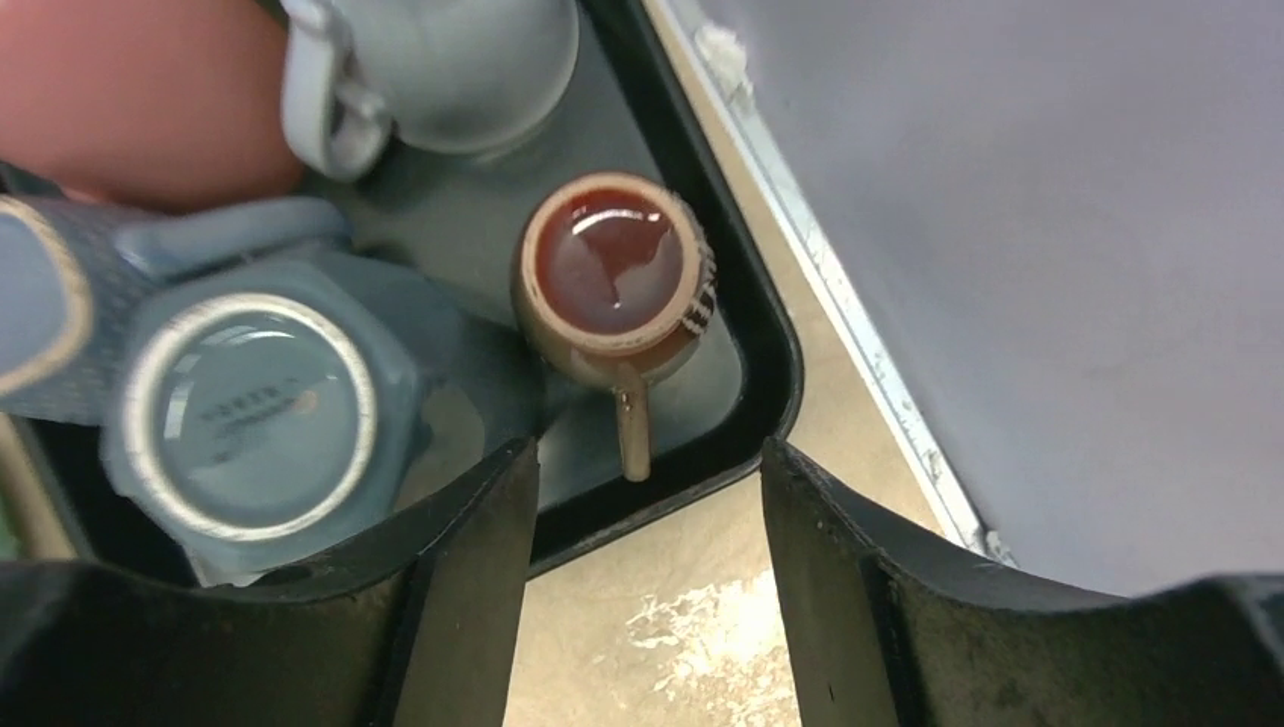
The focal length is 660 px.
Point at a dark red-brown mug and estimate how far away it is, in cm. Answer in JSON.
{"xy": [612, 265], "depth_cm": 15.6}
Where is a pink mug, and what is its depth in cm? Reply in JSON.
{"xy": [140, 79], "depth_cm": 16.1}
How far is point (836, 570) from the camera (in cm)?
8.7
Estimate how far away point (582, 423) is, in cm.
23.8
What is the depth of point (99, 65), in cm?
15.3
